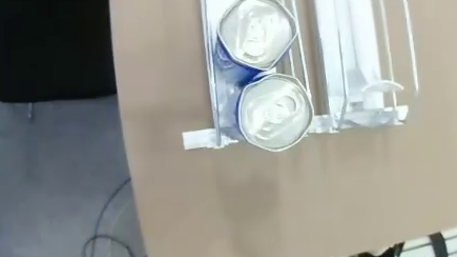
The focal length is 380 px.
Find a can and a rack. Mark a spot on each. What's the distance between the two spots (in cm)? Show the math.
Can: pixel (273, 110), depth ≈ 24.7 cm
Rack: pixel (346, 53), depth ≈ 39.0 cm
Difference across the image ≈ 11.5 cm
Depth difference = 39.0 − 24.7 = 14.3 cm
Distance = √(difference across the image² + depth difference²) = √(11.5² + 14.3²) = 18.4 cm
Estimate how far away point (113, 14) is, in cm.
34.4
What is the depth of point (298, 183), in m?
0.405
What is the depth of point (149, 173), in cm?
37.3
